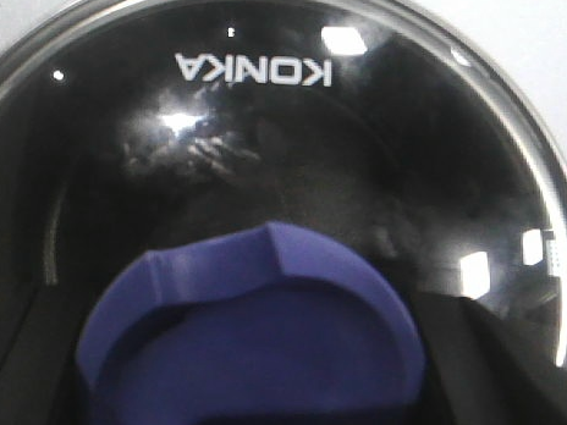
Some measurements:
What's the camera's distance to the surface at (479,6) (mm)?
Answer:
235 mm
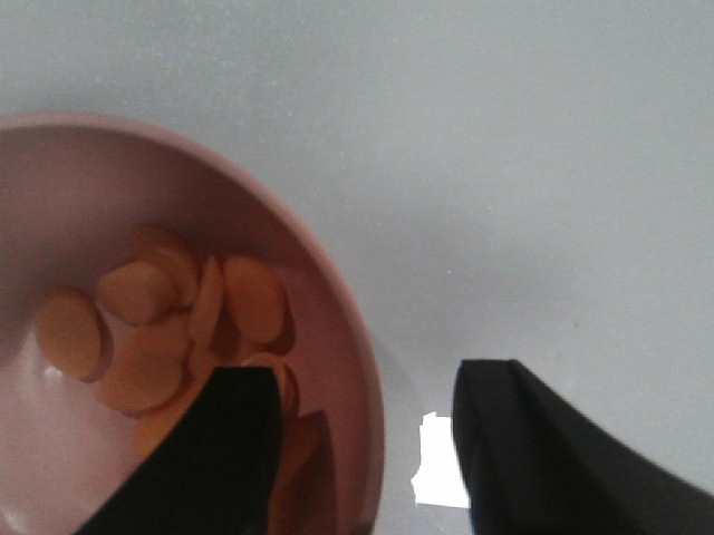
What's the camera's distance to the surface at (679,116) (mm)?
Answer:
171 mm
